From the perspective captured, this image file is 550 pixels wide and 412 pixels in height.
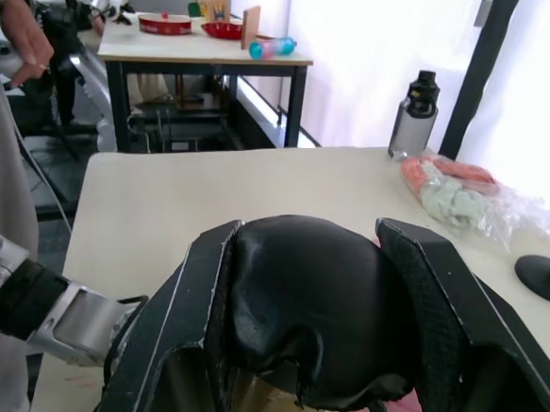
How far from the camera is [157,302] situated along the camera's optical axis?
0.065m

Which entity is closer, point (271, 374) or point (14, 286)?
point (271, 374)

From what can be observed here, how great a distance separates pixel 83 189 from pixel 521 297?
733 millimetres

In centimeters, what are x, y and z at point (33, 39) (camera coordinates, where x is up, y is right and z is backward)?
(26.1, -37.8, -56.7)

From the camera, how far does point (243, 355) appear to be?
0.219ft

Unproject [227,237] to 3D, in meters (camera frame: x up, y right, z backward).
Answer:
(-0.007, -0.010, -0.082)

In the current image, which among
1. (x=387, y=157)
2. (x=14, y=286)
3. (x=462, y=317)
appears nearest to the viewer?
(x=462, y=317)

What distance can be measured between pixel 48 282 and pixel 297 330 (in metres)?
0.311

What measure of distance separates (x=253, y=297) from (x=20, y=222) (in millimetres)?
933

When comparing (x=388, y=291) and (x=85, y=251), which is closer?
(x=388, y=291)

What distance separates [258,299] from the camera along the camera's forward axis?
2.73 inches

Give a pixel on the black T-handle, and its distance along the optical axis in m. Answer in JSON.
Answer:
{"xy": [318, 302], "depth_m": 0.067}

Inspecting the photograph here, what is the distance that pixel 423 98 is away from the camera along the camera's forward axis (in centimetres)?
77.5

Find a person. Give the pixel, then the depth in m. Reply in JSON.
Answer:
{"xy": [26, 34], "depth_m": 0.559}

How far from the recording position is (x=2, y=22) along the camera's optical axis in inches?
21.67

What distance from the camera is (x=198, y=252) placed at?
7.6cm

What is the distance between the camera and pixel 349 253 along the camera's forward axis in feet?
0.252

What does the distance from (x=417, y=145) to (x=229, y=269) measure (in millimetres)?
824

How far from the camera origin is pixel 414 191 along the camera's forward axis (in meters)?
0.680
